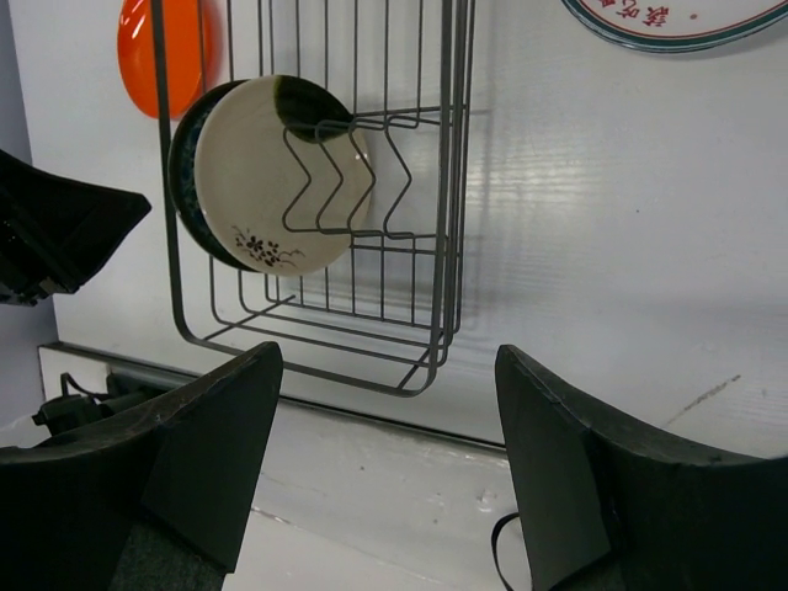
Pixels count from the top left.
To get my fingers lined up with the cream plate seen at (272, 190), which way and how far do I move sideways? Give it in centimeters. Round it. Digits only. Positive means right. -9
What's the sideways correction so the jaws line up with the rack seen at (371, 323)? Give it in centimeters. Round it. Digits only. Positive means right. -3
